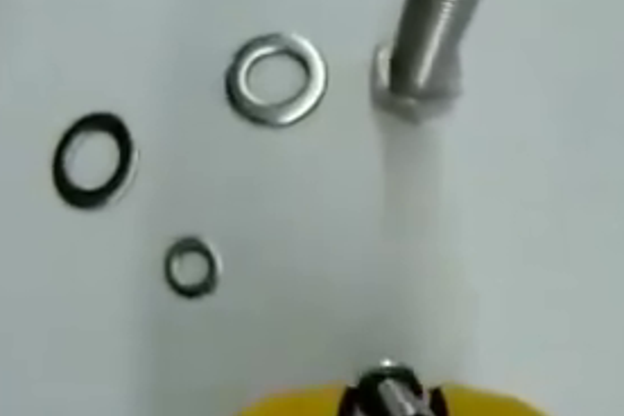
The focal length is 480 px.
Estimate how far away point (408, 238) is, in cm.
15.3
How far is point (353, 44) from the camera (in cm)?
17.2
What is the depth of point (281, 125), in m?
0.160
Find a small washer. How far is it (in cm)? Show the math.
Pixel: (286, 111)
Opposite edges: (227, 81), (326, 81)
Apparent size = 326 - 227 = 99 px
Physical size ≈ 3.6 cm
Depth = focal length · physical size / apparent size = 480 · 3.6 / 99 = 17.5 cm
